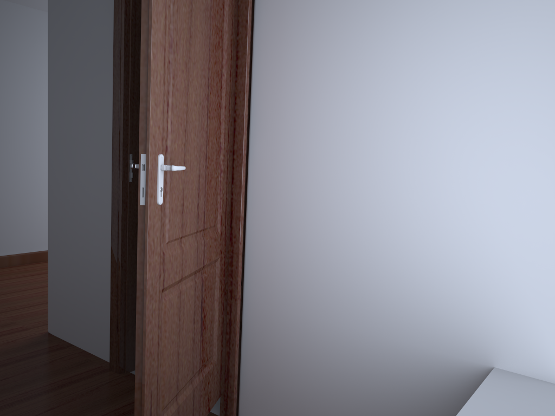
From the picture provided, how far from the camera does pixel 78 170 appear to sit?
268 centimetres

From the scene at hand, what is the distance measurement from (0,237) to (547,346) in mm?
4658

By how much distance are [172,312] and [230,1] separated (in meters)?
1.16

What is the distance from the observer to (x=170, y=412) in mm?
1516

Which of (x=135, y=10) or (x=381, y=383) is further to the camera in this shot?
(x=135, y=10)

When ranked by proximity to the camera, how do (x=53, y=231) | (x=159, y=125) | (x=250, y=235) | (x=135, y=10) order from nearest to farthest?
(x=159, y=125), (x=250, y=235), (x=135, y=10), (x=53, y=231)

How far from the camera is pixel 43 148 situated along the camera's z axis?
15.7 feet

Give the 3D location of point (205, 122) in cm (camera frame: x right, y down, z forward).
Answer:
(-25, -29, 165)

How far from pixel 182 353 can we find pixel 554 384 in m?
1.10

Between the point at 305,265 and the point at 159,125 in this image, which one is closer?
the point at 159,125

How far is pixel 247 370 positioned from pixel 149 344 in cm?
75

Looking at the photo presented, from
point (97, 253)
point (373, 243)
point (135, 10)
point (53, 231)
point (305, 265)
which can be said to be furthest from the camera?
point (53, 231)

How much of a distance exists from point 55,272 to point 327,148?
201 centimetres

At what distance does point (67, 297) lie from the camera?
282 cm

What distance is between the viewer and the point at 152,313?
1.34 m

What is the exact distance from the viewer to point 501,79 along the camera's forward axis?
1344 millimetres

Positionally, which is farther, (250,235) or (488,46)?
(250,235)

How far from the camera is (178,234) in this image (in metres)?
1.49

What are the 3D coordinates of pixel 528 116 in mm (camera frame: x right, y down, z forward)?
(684, -250, 1308)

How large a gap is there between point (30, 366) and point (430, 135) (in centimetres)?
228

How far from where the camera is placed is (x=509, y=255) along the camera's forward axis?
1.35m

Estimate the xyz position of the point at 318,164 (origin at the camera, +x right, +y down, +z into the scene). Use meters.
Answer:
(0.15, -0.15, 1.72)

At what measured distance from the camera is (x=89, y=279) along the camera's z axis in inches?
105
